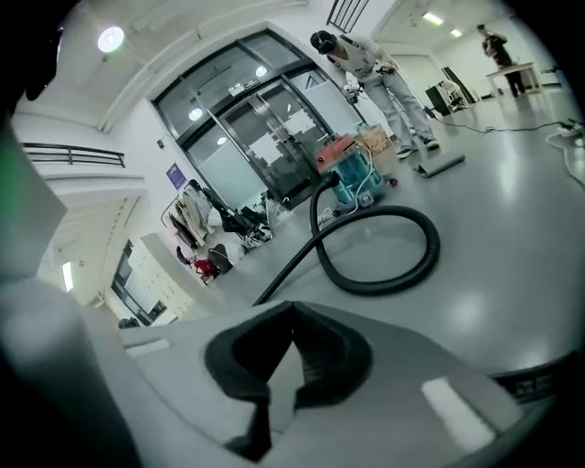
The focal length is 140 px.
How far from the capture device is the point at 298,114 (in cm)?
222.1

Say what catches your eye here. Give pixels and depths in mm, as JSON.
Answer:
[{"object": "ribbed black hose", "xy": [375, 282], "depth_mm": 328}, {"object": "canister", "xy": [352, 179], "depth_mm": 709}]

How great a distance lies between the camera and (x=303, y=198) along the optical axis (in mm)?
2680

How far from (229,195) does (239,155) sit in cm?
79.2

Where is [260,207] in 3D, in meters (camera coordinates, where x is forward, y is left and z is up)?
(2.644, 0.656, 0.537)

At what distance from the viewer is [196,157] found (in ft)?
7.410

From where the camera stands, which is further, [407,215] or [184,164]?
[184,164]

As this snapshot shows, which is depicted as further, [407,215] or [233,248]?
[233,248]

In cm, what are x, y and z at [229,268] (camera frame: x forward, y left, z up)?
(188.7, 92.9, -48.5)

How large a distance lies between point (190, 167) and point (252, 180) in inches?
48.65

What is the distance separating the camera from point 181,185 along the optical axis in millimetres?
2032

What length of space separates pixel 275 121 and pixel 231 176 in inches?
54.88

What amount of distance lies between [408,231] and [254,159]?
2689 millimetres

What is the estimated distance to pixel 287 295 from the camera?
581 mm

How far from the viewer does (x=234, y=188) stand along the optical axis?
8.264 feet

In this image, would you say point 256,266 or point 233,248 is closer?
point 256,266

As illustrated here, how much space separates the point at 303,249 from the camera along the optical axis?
60.7cm

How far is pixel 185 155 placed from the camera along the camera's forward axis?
2095 millimetres
